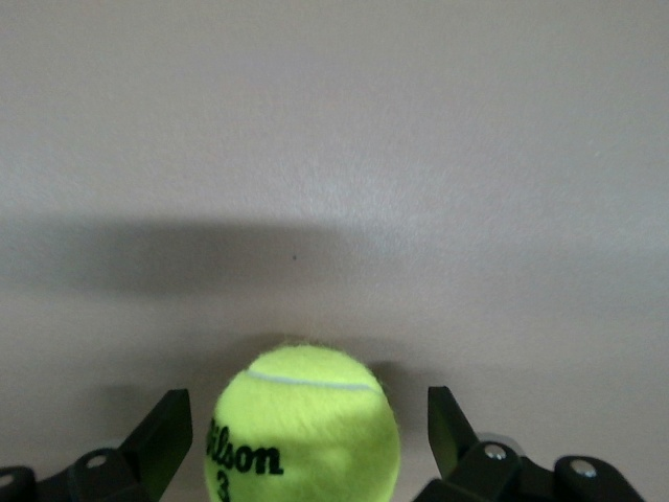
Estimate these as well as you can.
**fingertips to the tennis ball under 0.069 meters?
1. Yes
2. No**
1. Yes

